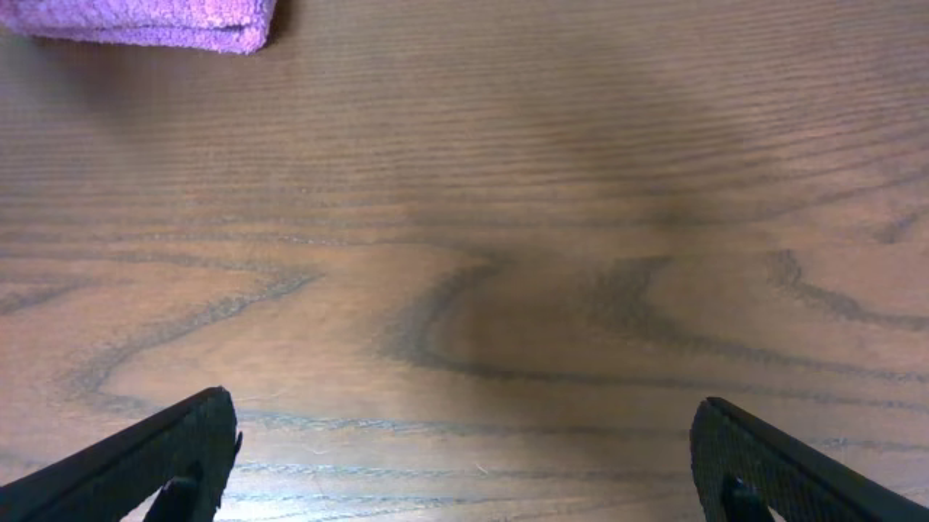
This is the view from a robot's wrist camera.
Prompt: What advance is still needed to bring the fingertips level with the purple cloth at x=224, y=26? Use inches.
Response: 7.3 in

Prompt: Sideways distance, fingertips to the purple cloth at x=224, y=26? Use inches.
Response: 4.6 in to the left

